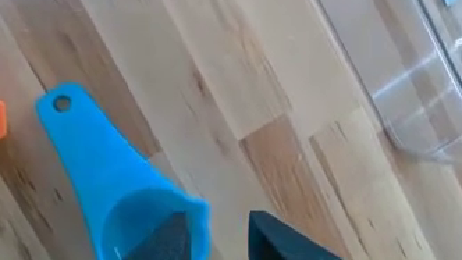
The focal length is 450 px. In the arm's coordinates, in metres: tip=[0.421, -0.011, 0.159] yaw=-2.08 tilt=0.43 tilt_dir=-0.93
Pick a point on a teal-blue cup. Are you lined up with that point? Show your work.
Teal-blue cup: at (132, 199)
Going straight down, the gripper lands at: (155, 194)
Offset right in the image ~ -0.012 m
Offset up in the image ~ -0.002 m
Image right, in the arm's axes = (cos(yaw), sin(yaw)) = (cos(-2.08), sin(-2.08)) = (-0.487, -0.873)
Image up, in the arm's axes = (-sin(yaw), cos(yaw)) = (0.873, -0.487)
Move = offset right * image right + offset up * image up = -0.012 * (-0.487, -0.873) + (-0.002) * (0.873, -0.487) = (0.004, 0.011) m
Target = tip + move = (0.421, -0.011) + (0.004, 0.011) = (0.425, 0.000) m
Distance to move = sqrt(0.004**2 + 0.011**2) = 0.012 m
Lined up (within 0.02 m)? 0.012 < 0.02, so yes
